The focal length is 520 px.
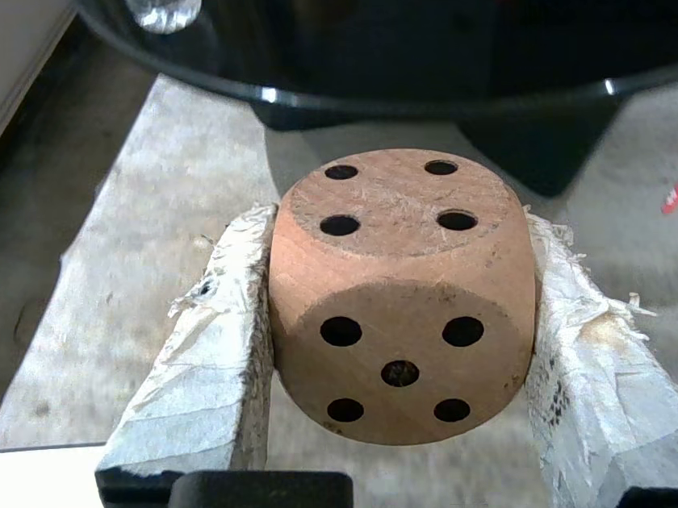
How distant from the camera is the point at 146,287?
84.9cm

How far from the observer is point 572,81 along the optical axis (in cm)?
38.4

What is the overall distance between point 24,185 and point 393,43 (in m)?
0.880

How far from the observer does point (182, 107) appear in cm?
107.0

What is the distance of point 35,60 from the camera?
949 millimetres

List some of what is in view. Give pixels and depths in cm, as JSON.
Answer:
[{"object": "black round table", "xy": [442, 60], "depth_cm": 41.5}]

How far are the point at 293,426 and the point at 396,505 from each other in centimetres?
16.7

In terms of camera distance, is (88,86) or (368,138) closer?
(368,138)

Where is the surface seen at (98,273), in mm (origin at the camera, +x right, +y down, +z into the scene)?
(-407, 34, 880)

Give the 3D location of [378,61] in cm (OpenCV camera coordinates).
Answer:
(3.3, -15.8, 42.4)

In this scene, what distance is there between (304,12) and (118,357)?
1.904 feet

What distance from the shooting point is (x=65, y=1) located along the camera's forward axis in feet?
3.305

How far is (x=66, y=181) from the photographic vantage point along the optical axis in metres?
1.002

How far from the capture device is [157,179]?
3.185ft

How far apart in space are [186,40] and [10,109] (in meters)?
0.618

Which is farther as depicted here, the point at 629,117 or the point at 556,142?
the point at 629,117

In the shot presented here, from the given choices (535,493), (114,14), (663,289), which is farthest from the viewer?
(663,289)

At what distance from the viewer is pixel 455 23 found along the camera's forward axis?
438 millimetres
